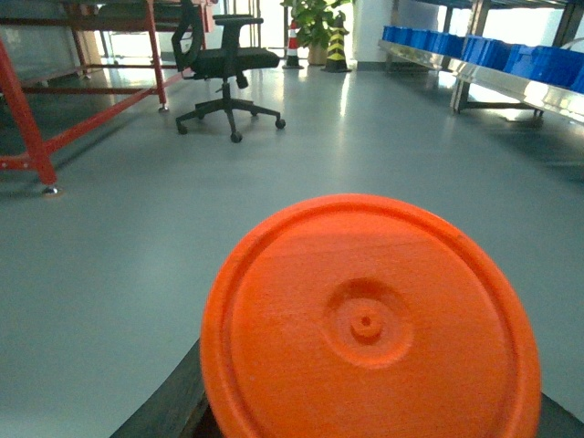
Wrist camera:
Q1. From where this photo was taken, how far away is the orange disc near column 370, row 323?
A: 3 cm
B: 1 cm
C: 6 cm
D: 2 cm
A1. C

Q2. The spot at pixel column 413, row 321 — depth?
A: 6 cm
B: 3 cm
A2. A

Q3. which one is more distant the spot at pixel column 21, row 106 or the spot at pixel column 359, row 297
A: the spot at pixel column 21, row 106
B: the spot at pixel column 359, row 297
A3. A

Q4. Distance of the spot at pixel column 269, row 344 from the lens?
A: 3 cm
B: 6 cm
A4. B

